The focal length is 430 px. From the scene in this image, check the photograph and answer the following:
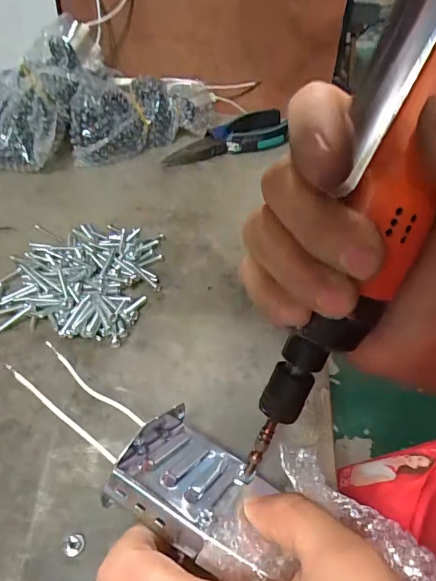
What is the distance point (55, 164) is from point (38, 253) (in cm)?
13.7

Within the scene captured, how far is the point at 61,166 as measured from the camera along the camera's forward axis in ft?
1.434

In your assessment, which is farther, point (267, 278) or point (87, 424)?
point (87, 424)

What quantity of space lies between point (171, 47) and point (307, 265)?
0.456 m

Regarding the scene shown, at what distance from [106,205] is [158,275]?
0.099m

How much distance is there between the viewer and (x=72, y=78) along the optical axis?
0.427 m

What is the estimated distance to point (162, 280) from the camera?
0.325 metres

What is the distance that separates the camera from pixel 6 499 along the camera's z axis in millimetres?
209

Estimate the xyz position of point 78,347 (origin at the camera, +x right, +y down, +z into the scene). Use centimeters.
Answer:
(-8.7, 3.8, 27.7)

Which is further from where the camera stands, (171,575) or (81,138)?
(81,138)

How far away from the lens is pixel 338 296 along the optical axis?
0.138m

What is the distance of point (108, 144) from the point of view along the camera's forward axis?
0.430 metres

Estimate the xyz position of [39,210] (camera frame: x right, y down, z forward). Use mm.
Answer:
(-145, -62, 380)

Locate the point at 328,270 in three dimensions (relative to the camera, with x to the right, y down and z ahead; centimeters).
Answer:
(3.5, -0.6, 13.7)

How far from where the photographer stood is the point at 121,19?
0.482 metres

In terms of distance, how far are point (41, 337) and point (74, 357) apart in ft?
0.092

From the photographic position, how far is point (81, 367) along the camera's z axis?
26.7 centimetres

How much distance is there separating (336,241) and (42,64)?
39.6 centimetres

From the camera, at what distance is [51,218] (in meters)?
0.373

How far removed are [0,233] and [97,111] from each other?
14.2cm

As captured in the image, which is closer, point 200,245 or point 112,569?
point 112,569

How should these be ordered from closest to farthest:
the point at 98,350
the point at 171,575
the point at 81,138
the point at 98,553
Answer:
the point at 171,575, the point at 98,553, the point at 98,350, the point at 81,138

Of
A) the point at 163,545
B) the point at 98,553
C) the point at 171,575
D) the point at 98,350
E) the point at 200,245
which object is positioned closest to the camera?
the point at 171,575
